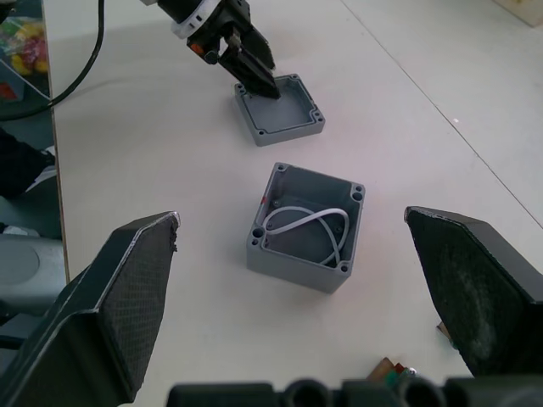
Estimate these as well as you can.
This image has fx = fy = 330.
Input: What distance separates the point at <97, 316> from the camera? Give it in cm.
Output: 5.8 cm.
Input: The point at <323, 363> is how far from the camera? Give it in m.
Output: 0.225 m.
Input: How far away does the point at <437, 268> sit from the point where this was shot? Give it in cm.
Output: 8.7 cm.
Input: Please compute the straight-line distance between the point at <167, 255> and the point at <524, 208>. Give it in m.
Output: 0.333 m.
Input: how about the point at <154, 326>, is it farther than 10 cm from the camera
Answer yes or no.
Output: No.
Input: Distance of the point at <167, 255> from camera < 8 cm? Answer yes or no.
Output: No.
